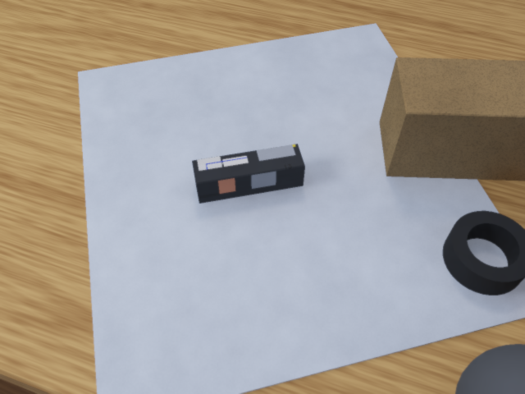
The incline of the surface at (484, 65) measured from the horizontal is 0°.
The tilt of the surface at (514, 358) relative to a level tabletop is 42°.
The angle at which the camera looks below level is 54°.
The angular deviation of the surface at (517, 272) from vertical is 90°.
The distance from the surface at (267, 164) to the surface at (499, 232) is 16.0 centimeters.
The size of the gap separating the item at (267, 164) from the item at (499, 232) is 10.5 centimeters.
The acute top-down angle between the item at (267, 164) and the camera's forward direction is 78°.
